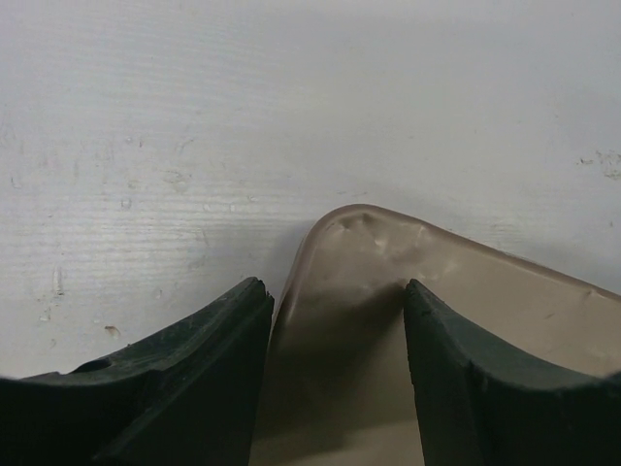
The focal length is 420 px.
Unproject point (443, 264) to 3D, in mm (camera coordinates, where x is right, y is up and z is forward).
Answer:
(50, -12, 153)

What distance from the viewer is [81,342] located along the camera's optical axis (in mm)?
191

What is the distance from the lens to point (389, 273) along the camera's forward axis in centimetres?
15.0

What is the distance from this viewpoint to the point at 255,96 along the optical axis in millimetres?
210

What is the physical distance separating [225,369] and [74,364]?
0.12 metres

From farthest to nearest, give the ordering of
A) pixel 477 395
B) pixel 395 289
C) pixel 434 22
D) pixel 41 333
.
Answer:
pixel 434 22 → pixel 41 333 → pixel 395 289 → pixel 477 395

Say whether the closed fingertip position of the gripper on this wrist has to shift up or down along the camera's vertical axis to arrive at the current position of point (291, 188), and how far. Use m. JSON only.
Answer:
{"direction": "up", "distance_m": 0.041}

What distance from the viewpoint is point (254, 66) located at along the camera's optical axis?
211 mm

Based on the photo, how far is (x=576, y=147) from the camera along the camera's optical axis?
0.792ft

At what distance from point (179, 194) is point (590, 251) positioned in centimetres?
23.5

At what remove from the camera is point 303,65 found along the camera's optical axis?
0.705 ft

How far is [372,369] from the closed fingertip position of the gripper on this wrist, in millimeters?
35

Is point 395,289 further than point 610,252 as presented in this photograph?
No

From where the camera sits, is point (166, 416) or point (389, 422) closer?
point (166, 416)

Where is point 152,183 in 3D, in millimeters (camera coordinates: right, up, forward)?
(-72, 23, 200)

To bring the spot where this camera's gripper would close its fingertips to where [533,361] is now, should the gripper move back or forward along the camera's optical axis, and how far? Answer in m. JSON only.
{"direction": "back", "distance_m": 0.075}

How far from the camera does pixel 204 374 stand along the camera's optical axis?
0.09 meters

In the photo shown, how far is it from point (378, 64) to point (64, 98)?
0.15 metres

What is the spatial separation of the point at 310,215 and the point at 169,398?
0.15m

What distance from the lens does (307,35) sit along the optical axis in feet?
0.71

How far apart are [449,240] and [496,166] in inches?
4.08

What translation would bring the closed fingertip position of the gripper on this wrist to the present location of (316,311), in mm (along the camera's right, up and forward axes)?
(-6, -8, -3)

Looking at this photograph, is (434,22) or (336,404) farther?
(434,22)

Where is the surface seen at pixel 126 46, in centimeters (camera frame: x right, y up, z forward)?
(-8.4, 8.6, 20.1)

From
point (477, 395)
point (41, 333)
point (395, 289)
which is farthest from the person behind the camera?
point (41, 333)

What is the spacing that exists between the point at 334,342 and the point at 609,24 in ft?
0.89

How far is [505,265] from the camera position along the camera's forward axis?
157mm
